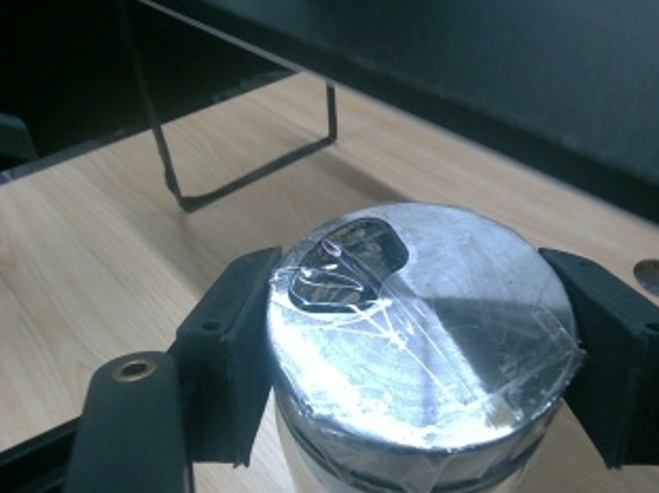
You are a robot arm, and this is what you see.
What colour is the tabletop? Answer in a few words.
Light wood brown

whether the point at (200,439) is farther from the viewer than the point at (276,96)
Write 1 for yes and 0 for no.
0

If I'm looking through this camera, how far away is the silver lid at (418,318)? Use a full sentence.
The distance from the camera to the silver lid at (418,318) is 8.3 cm.

Note to self: check how much farther the point at (632,206) is from the camera than the point at (232,413). Use a full sentence.
The distance from the camera to the point at (632,206) exceeds that to the point at (232,413) by 10.5 cm.

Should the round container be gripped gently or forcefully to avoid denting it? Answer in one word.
Gently

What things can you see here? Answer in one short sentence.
A round container with a shiny silver top, black gripper fingers, a wooden tabletop, a thin black frame and a large dark panel.

Find the depth of the point at (272,267). Use a full sentence.
The distance from the camera to the point at (272,267) is 10.3 cm.

